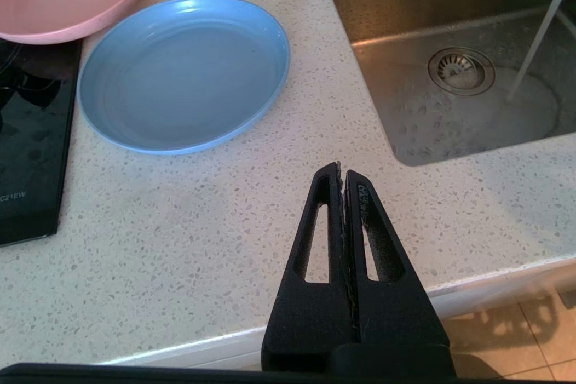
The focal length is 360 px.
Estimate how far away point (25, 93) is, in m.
0.363
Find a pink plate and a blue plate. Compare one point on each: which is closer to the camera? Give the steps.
Pink plate: pixel (27, 16), depth: about 41.7 cm
Blue plate: pixel (185, 69), depth: about 37.8 cm
Compare the depths: 37.8 < 41.7
Closer: blue plate
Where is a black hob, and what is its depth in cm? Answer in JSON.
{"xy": [15, 79], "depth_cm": 37.3}
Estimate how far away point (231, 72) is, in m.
0.369
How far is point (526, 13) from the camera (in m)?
0.666
